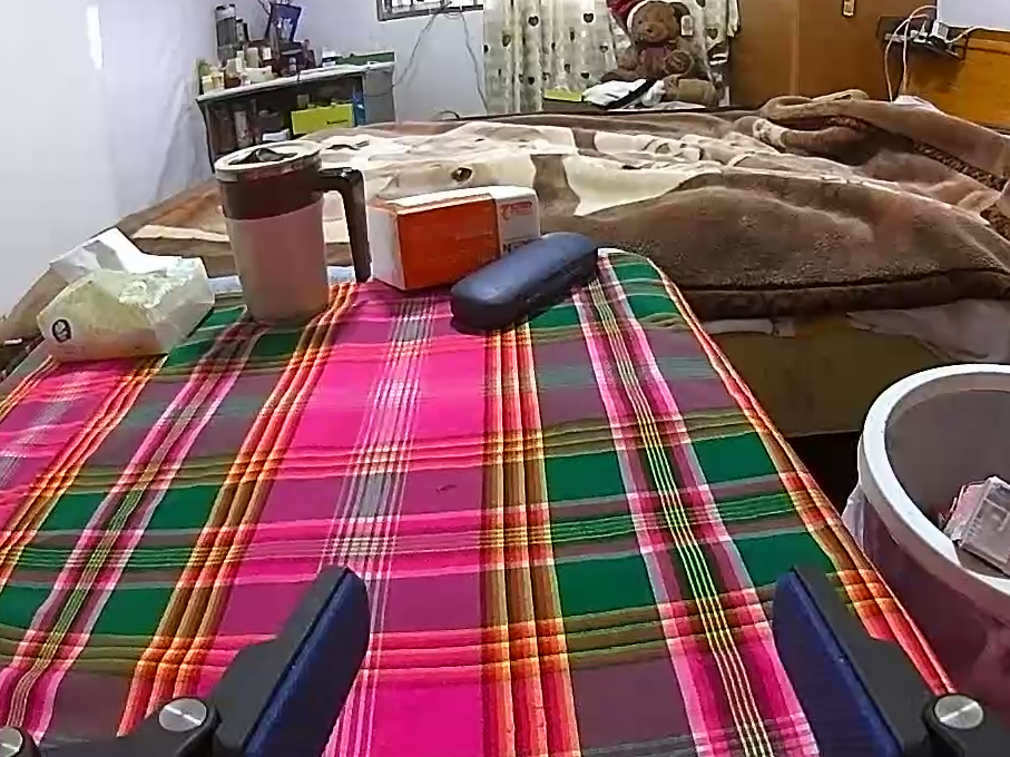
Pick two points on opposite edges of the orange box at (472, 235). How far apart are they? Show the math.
Actual size ~ 14.2 cm
Opposite edges: (372, 249), (540, 227)
Size in the image = sqrt((540 - 372)**2 + (249 - 227)**2) = 169 px
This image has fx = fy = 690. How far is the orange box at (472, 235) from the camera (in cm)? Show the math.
Distance = focal length * actual size / size in the image = 690 * 14.2 / 169 = 58.0 cm
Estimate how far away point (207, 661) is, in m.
0.22
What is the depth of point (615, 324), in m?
0.47
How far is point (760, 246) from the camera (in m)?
0.78
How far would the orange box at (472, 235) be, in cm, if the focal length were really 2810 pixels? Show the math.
Distance = focal length * actual size / size in the image = 2810 * 14.2 / 169 = 236.1 cm
